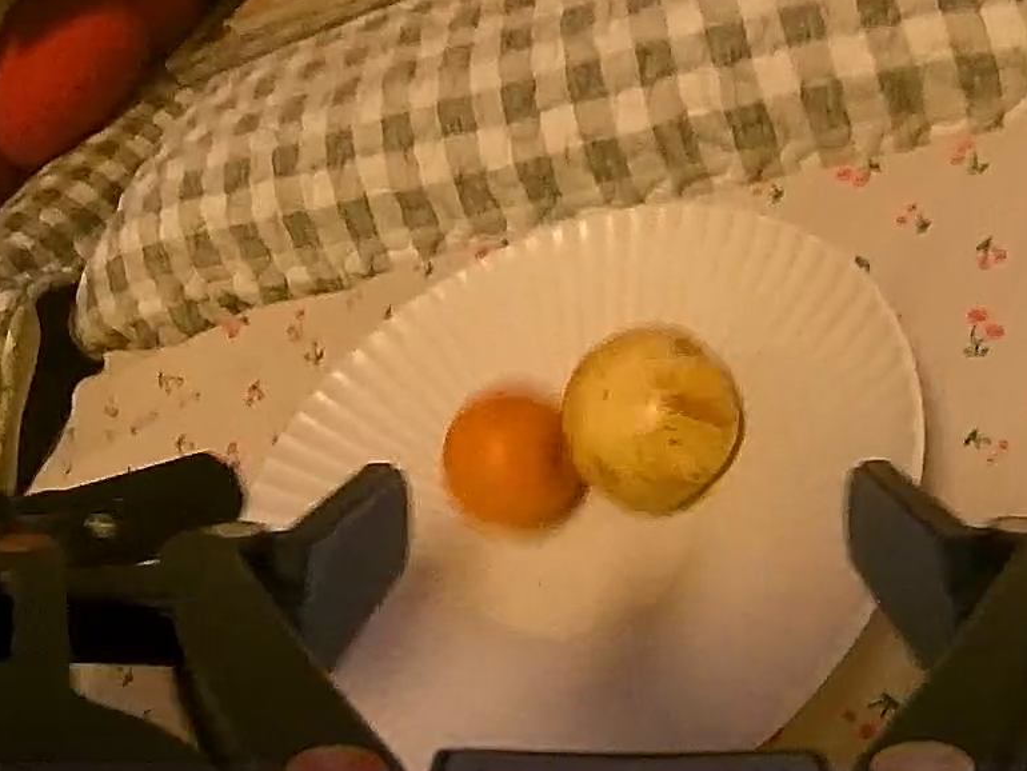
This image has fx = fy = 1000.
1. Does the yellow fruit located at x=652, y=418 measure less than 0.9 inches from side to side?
no
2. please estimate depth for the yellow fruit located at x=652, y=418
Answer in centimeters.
25.9
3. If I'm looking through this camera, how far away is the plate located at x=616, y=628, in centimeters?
25.2
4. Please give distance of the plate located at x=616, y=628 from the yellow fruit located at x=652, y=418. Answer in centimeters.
5.8
